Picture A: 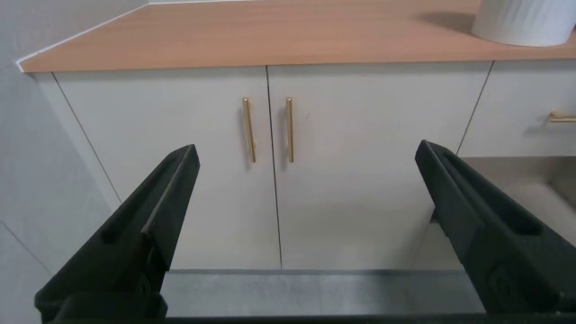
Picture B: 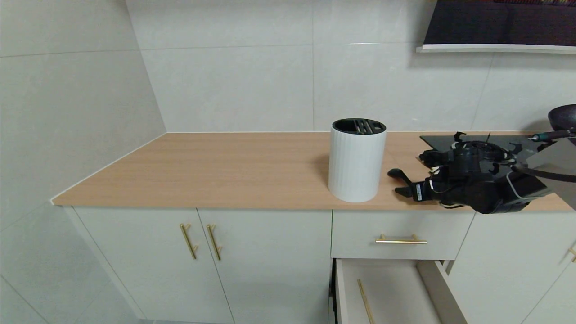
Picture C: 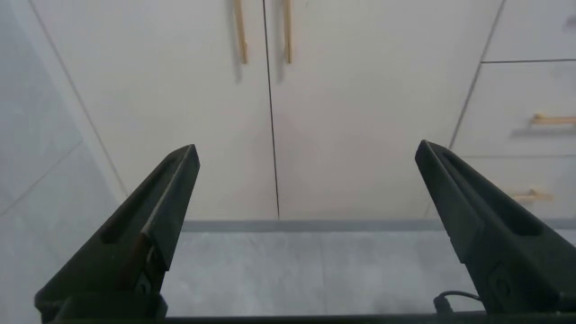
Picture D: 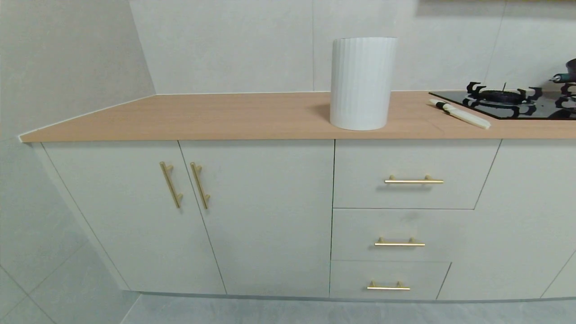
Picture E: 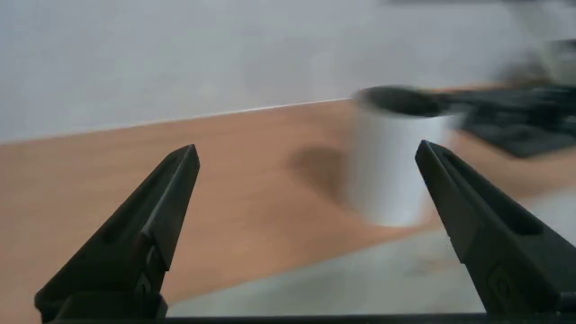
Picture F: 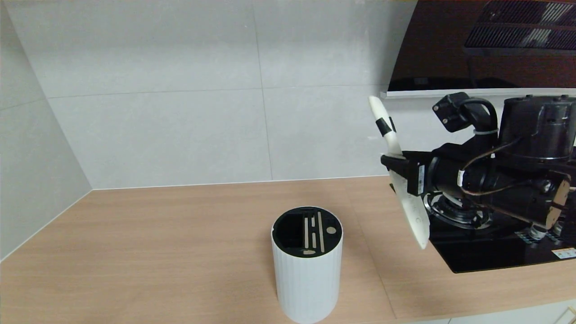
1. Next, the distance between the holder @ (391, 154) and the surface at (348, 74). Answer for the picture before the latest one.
63.4 cm
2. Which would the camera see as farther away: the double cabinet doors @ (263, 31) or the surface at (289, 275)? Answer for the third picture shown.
The surface at (289, 275)
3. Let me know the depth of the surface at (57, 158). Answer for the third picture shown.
59.3 cm
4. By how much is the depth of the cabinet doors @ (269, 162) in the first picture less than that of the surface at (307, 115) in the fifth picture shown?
23.0 cm
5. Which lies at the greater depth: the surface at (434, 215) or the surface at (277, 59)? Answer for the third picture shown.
The surface at (434, 215)
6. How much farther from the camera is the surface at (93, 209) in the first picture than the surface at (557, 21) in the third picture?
17.1 cm
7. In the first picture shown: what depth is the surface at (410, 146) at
63.7 cm
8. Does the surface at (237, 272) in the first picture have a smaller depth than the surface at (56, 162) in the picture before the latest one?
No
